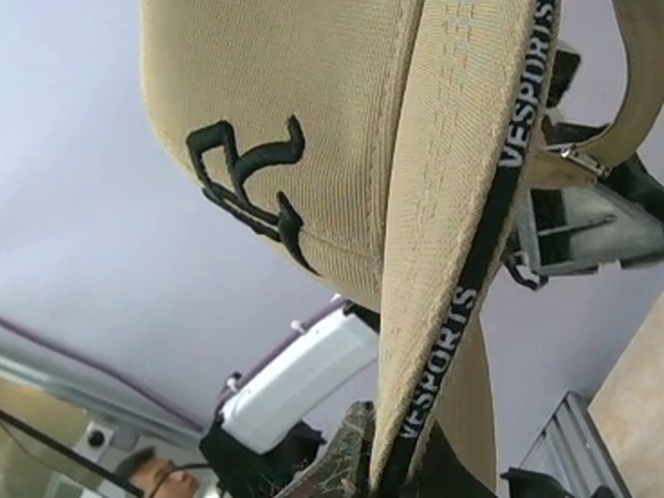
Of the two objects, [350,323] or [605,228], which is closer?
[605,228]

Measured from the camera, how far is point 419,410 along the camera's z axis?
9.5cm

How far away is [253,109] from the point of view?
0.181 m

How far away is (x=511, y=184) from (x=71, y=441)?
1.033m

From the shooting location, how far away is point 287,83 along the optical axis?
175 mm

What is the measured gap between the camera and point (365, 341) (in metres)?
0.572

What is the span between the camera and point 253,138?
0.180m

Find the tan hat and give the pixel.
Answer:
(298,65)

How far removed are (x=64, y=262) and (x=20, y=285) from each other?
72mm

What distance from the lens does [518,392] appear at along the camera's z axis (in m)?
0.992

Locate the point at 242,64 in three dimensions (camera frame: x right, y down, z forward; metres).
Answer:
(-0.021, -0.046, 0.183)

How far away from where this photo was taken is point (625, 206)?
1.297ft

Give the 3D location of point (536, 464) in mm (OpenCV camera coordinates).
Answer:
(293, 309, 969)

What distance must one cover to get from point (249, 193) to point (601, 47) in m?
0.768

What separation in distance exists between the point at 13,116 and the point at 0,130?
2.6 centimetres

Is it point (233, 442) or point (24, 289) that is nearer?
point (233, 442)

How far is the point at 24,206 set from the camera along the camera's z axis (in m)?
0.946

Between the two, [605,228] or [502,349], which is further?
[502,349]
